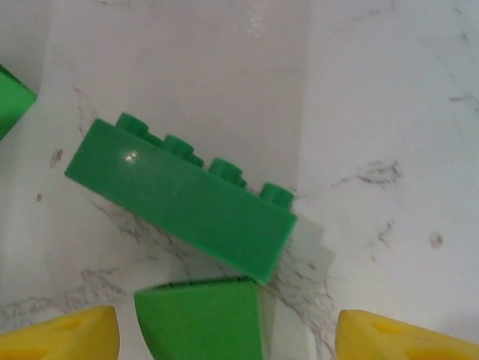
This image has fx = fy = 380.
> If someone viewed this photo upside down, would the green lego at pixel x=154, y=177 look lower than the green brick at pixel x=202, y=330 to them?
yes
> If each object's y is its pixel distance from the top edge of the image, which is nearer zero, the green brick at pixel x=202, y=330 or the green lego at pixel x=154, y=177?
the green lego
> A crop window starts centred on the image; to bring it closer to the green lego at pixel x=154, y=177, should it slide left or right?
left
